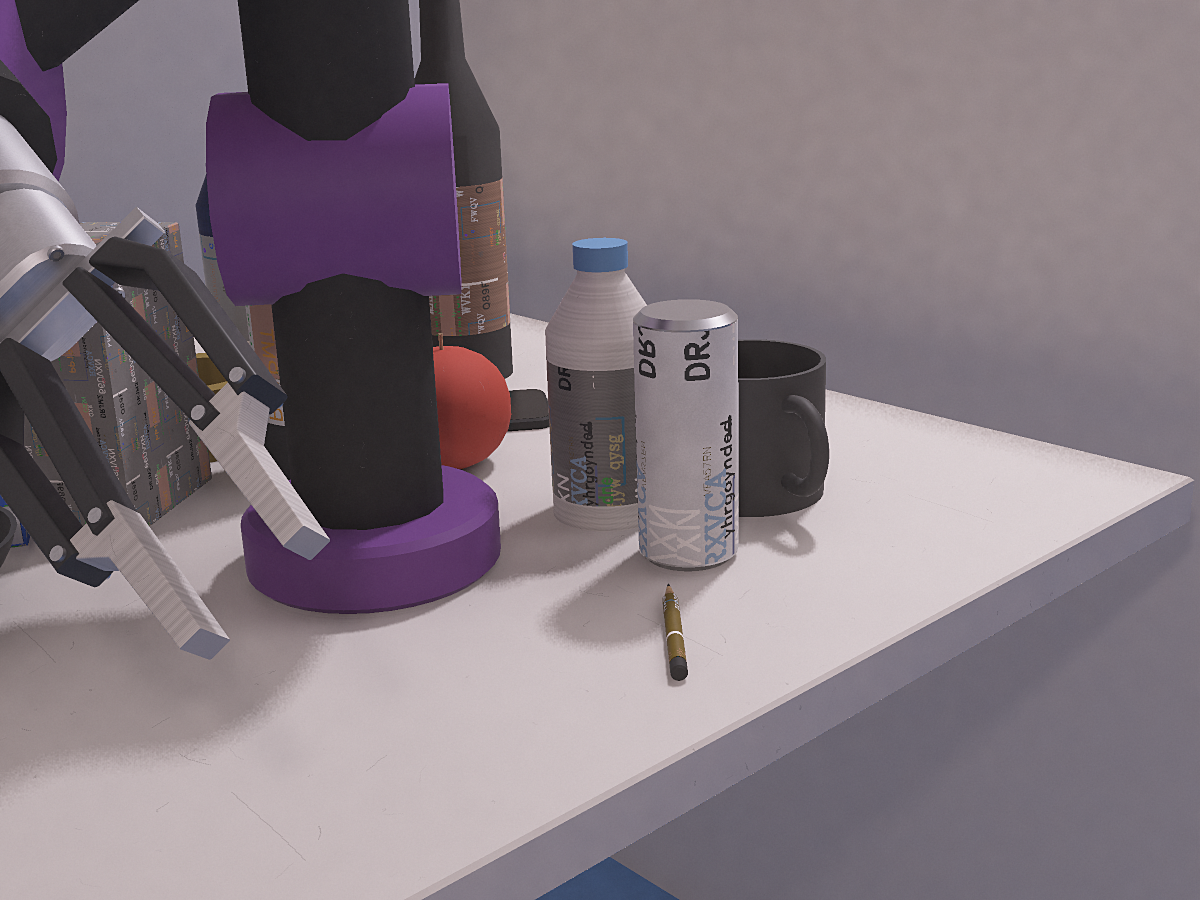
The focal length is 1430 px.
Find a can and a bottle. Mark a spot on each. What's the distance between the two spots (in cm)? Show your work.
Can: pixel (687, 433), depth ≈ 71.7 cm
Bottle: pixel (594, 392), depth ≈ 77.5 cm
Offset in the image plane ≈ 5.2 cm
Depth offset = 77.5 − 71.7 = 5.8 cm
Straight-line distance = √(offset in the image plane² + depth offset²) = √(5.2² + 5.8²) = 7.8 cm
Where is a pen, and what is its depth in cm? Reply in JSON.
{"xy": [674, 636], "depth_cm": 65.8}
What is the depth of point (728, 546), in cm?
74.7
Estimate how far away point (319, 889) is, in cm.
50.0
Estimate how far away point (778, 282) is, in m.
1.24
